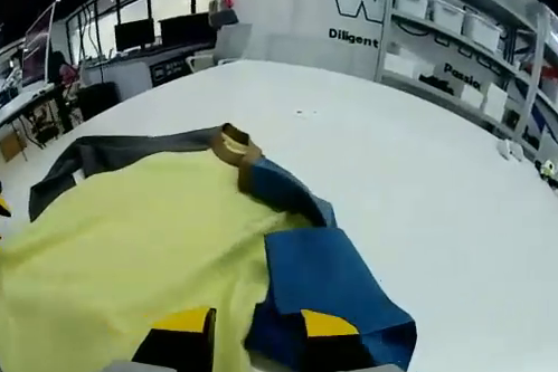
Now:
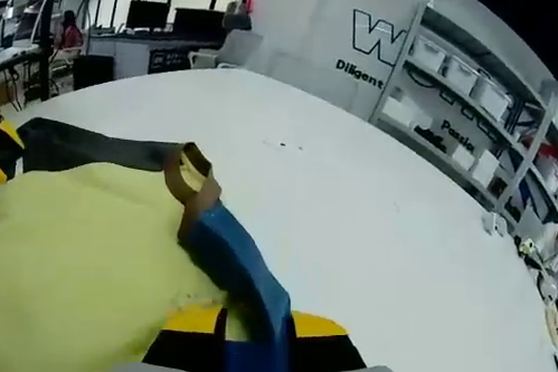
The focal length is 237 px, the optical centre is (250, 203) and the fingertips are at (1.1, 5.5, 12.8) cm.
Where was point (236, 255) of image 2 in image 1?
[290, 180]
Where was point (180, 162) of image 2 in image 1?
[222, 139]
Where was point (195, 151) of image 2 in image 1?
[231, 129]
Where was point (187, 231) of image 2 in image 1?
[245, 178]
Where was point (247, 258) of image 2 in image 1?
[295, 182]
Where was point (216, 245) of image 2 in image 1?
[270, 179]
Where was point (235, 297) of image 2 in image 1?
[295, 211]
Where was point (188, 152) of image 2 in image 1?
[226, 131]
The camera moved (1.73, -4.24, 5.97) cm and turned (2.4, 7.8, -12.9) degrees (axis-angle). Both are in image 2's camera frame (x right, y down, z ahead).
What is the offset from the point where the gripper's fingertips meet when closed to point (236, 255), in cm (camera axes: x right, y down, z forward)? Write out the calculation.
Match in image 1: (290, 180)
Lens distortion: small
Without the rotation = (290, 180) rotated by (-2.4, -7.8, 12.9) degrees = (260, 196)
Shift in y = 196 − 255 = -59 px
Pixels from centre = 196 − 203 = -7 px
Depth = (focal length × move down − pixels from centre × move ahead) ÷ shift = (237 × (-4.24) − (-7) × 5.97) ÷ (-59) = (-1004.88 − (-41.79)) ÷ (-59) = -963.09 ÷ (-59) = 16.3 cm
Right of the camera = (x − centre x) × depth ÷ focal length = (236 − 250) × 16.3 ÷ 237 = -1.0 cm
Down from the camera = (y − centre y) × depth ÷ focal length = (255 − 203) × 16.3 ÷ 237 = 3.6 cm
From the fingertips = (right, down, depth) − fingertips = (-1.0, 3.6, 16.3) − (1.1, 5.5, 12.8) = (-2.1, -1.9, 3.5) cm
Between the fingers? no
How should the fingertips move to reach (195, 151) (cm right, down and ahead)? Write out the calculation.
Match in image 1: (231, 129)
Lens distortion: too large to triangulate
Depth by eye ≈ 26.6 cm
Right of the camera ≈ -6.5 cm
Down from the camera ≈ -6.1 cm
From the fingertips = (right, down, depth) − fingertips = (-6.5, -6.1, 26.6) − (1.1, 5.5, 12.8) = (-7.6, -11.6, 13.8) cm
Between the fingers? no
